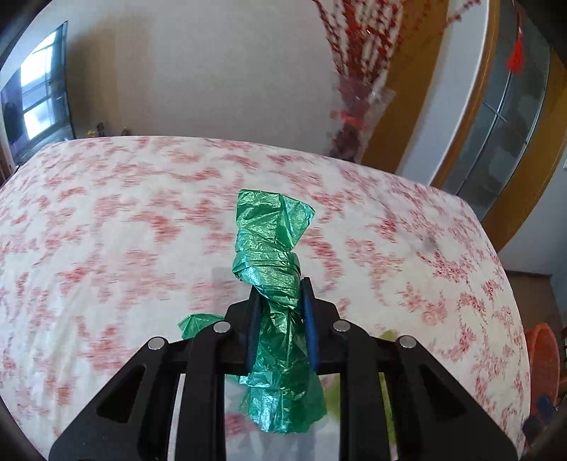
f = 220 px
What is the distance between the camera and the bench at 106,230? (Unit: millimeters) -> 180 millimeters
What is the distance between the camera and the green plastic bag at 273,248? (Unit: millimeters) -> 112 millimeters
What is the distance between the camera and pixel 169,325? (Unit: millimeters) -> 135 millimeters
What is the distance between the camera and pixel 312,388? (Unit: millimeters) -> 85 millimeters
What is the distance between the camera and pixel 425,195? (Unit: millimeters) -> 326 millimeters
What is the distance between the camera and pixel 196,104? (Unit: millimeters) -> 660 millimeters
